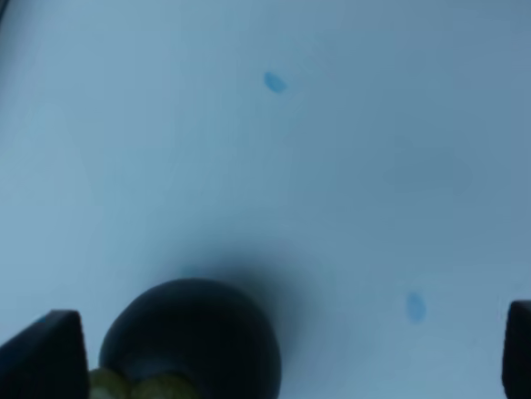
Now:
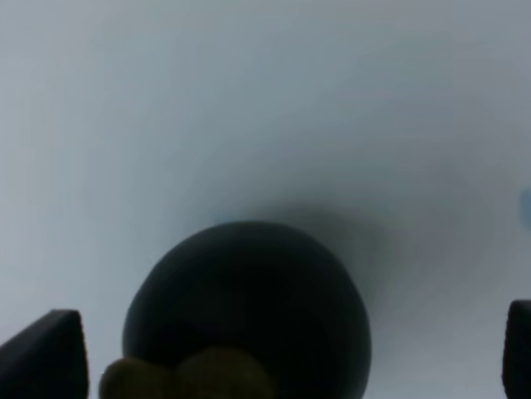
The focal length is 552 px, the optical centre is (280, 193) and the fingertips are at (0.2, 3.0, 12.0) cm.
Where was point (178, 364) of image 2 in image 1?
[139, 382]
